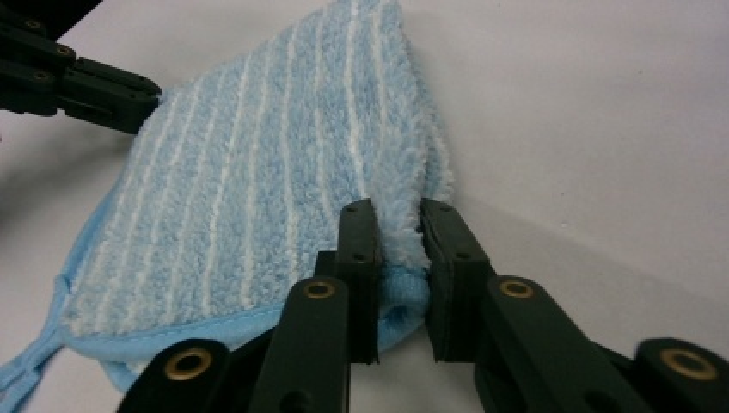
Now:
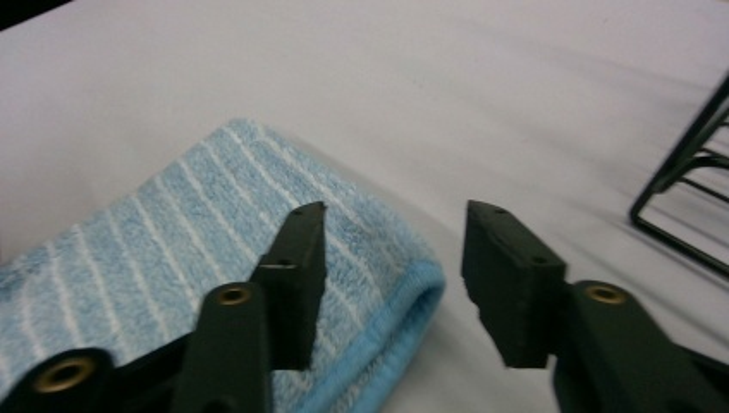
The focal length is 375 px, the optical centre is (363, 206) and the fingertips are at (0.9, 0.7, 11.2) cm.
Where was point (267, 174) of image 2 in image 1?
[350, 63]
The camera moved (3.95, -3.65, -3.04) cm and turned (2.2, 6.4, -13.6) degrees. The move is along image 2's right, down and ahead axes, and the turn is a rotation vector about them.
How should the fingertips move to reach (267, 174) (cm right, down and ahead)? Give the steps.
Same point in image 1: (350, 63)
Lens distortion: small
With the camera's turn undone = (350, 63) rotated by (-2.2, -6.4, 13.6) degrees = (341, 74)
Disparity in y = 74 - 174 = -100 px
Pixels from centre = 74 - 206 = -132 px
Depth = (focal length · move down - pixels from centre · move ahead) / disparity = (375 · (-3.65) - (-132) · (-3.04)) / (-100) = (-1368.75 - 401.28) / (-100) = -1770.03 / (-100) = 17.7 cm
Right of the camera = (x - centre x) · depth / focal length = (267 - 363) · 17.7 / 375 = -4.5 cm
Down from the camera = (y - centre y) · depth / focal length = (174 - 206) · 17.7 / 375 = -1.5 cm
From the fingertips = (right, down, depth) - fingertips = (-4.5, -1.5, 17.7) - (0.9, 0.7, 11.2) = (-5.4, -2.2, 6.5) cm
Would closing now pinch that exact spot? no
